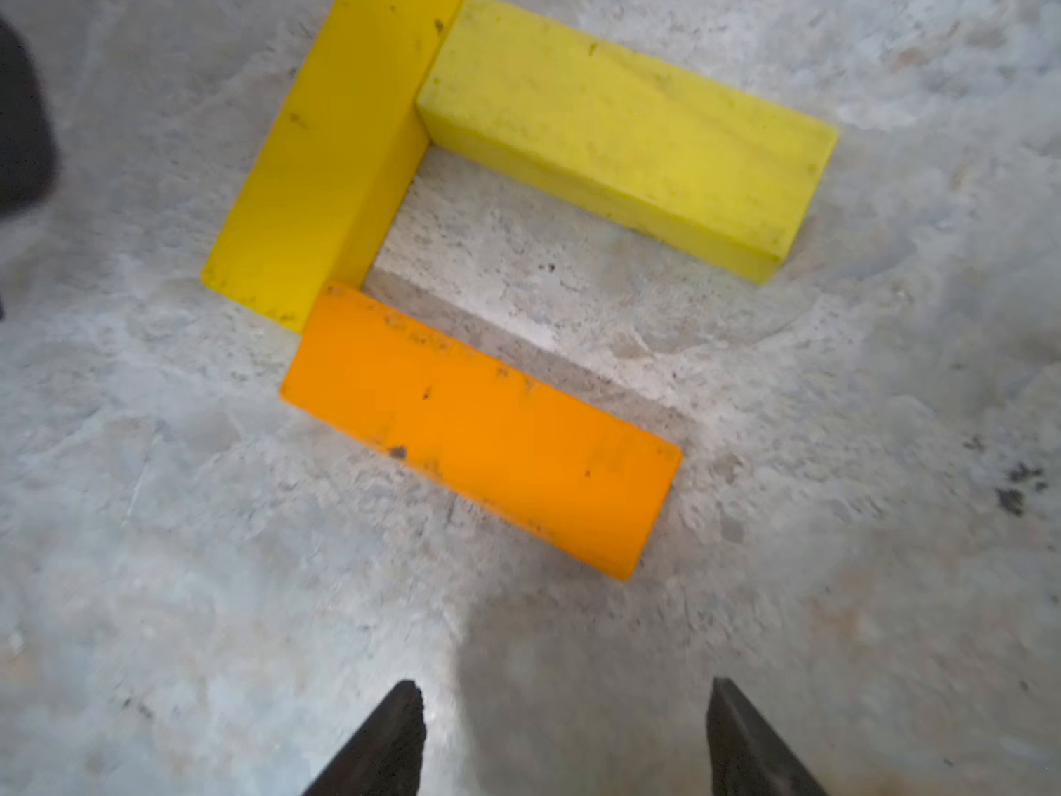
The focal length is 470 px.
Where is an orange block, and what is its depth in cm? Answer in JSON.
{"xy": [557, 465], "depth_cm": 9.9}
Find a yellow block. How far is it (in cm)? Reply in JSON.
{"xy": [683, 157], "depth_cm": 10.1}
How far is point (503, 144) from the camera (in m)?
0.11
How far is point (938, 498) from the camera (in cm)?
10.6
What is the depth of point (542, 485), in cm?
9.9
